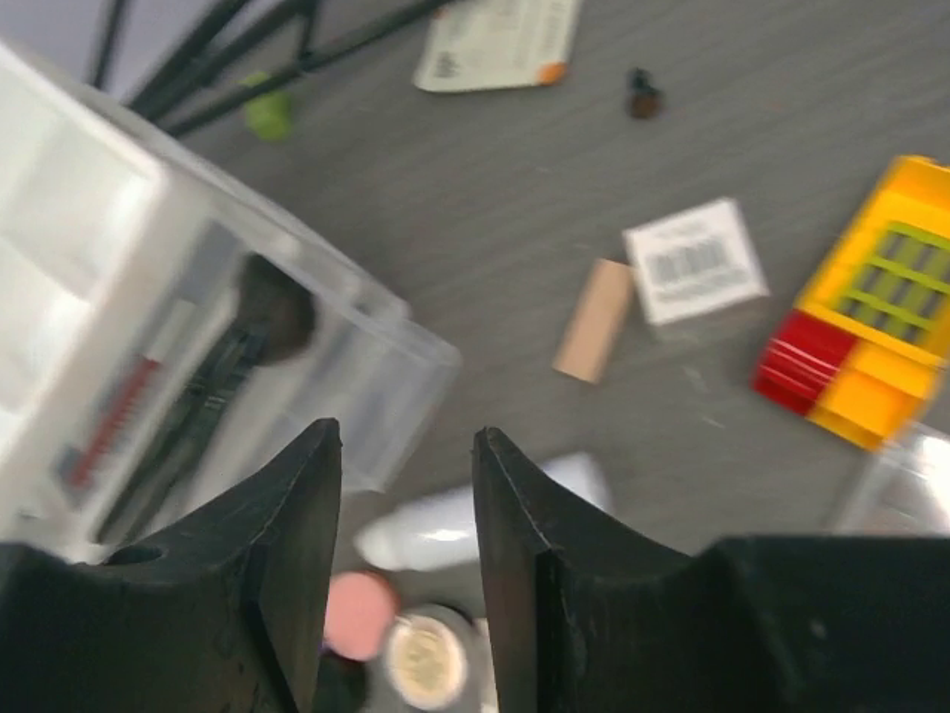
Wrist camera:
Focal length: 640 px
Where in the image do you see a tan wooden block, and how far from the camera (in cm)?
(594, 318), 39.4 cm
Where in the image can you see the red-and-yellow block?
(900, 318)
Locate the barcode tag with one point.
(696, 260)
